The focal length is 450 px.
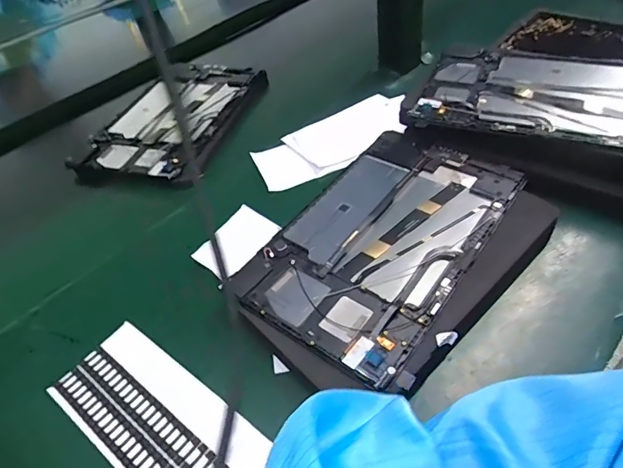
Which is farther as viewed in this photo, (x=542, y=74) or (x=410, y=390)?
(x=542, y=74)

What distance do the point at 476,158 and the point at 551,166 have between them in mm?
65

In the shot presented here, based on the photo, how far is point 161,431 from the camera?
309 mm

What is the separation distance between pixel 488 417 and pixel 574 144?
0.282 metres

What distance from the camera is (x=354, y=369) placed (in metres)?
0.294

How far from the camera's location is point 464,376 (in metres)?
0.314

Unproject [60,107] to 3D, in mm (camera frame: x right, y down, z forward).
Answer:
(-349, -177, 655)

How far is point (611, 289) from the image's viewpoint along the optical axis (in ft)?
1.111

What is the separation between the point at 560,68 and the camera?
47.0cm

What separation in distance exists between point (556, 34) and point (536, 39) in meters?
0.025

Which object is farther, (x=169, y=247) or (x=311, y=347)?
(x=169, y=247)

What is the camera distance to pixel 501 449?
181mm

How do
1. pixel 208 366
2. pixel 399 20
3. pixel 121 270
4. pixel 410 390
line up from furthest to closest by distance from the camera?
pixel 399 20 → pixel 121 270 → pixel 208 366 → pixel 410 390

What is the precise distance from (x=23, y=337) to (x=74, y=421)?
0.103 metres

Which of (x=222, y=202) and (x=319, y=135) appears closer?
(x=222, y=202)

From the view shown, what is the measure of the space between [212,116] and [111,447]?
0.386 m

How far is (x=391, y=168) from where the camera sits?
42.8 cm

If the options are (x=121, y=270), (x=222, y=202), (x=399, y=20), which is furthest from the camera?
(x=399, y=20)

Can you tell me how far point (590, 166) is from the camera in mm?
383

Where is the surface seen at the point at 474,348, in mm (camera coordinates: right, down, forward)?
(119, 84, 324)

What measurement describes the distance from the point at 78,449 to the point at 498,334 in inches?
11.83

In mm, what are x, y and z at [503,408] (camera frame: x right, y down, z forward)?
(89, 81, 205)

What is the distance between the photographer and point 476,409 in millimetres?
204
